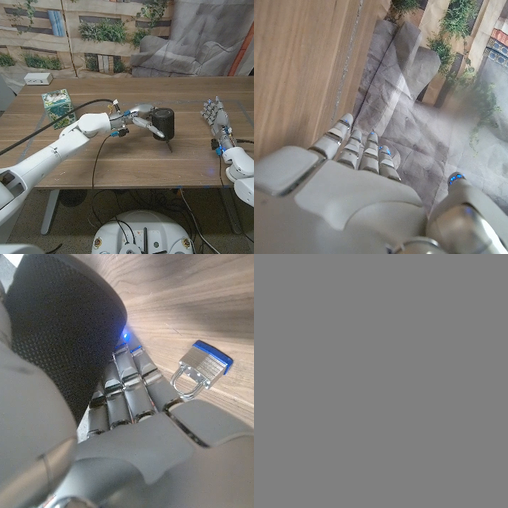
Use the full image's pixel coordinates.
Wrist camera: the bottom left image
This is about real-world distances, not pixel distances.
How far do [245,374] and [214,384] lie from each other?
0.070 meters

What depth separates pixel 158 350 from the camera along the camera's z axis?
366mm

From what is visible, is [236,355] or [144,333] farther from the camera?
[144,333]

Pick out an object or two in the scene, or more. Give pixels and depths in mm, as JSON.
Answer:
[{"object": "lock", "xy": [202, 369], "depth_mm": 210}]

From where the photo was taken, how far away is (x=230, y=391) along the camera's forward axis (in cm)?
25.9

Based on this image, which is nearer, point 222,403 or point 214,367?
point 214,367

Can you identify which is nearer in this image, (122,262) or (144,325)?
(122,262)

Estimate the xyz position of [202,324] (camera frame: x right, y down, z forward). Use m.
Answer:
(0.092, -0.064, 0.209)

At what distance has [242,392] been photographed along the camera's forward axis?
237 mm

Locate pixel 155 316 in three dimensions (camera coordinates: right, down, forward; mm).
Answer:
(47, -100, 278)

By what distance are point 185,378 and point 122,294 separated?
0.204m

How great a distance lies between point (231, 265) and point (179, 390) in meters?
0.317

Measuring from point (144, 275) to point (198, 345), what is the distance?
0.386 feet

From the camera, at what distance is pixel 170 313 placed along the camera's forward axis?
0.242m

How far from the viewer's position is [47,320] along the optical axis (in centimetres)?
7.8

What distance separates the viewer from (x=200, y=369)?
8.29 inches

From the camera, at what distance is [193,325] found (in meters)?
0.222

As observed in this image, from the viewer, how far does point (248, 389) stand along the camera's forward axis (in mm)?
225
